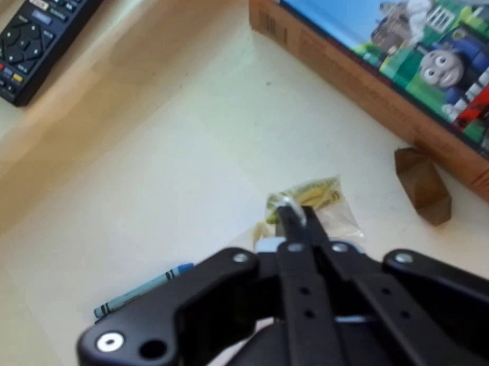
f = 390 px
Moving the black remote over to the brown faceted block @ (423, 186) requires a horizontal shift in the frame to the right.
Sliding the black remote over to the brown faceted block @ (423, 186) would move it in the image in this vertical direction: down.
